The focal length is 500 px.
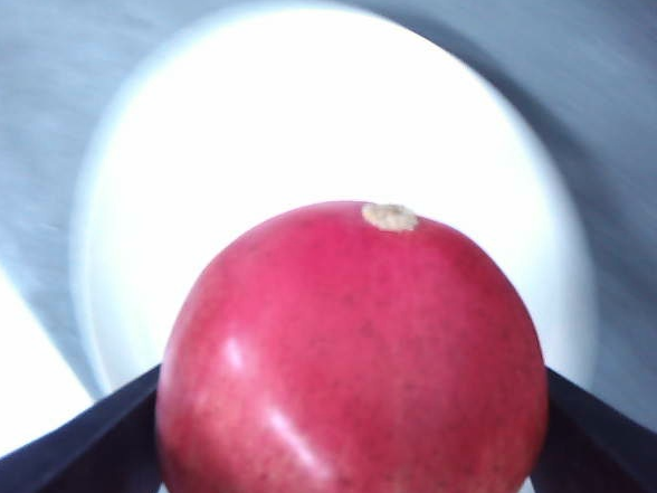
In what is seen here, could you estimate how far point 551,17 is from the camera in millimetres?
175

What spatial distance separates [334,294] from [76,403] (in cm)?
23.6

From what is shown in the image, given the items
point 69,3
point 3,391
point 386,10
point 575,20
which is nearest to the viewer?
point 575,20

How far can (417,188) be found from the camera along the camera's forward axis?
19.2 centimetres

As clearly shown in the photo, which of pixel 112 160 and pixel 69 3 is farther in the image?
pixel 69 3

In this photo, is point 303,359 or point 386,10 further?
point 386,10

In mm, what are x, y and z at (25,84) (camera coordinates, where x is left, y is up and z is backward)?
(155, 83, -265)

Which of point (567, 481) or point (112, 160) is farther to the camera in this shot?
point (112, 160)

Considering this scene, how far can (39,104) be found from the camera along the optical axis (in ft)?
0.86

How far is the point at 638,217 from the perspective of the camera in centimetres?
16.9

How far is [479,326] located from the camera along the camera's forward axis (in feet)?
0.26

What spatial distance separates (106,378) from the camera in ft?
0.74

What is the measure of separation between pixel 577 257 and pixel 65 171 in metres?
0.24

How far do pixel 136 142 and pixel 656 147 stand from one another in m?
0.20

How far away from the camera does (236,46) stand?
7.86 inches

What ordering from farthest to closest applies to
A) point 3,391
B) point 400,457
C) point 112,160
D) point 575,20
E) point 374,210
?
point 3,391 > point 112,160 > point 575,20 > point 374,210 > point 400,457

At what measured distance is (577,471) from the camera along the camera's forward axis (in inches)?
2.88

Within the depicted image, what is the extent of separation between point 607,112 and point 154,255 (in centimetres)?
18.9

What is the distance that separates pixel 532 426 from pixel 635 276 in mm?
115

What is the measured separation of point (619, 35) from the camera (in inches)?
6.64

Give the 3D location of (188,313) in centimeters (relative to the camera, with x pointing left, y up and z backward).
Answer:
(2.5, -1.2, -9.0)

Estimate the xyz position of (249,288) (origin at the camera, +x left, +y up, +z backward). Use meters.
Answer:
(0.013, -0.007, -0.084)

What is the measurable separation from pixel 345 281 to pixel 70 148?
0.735ft
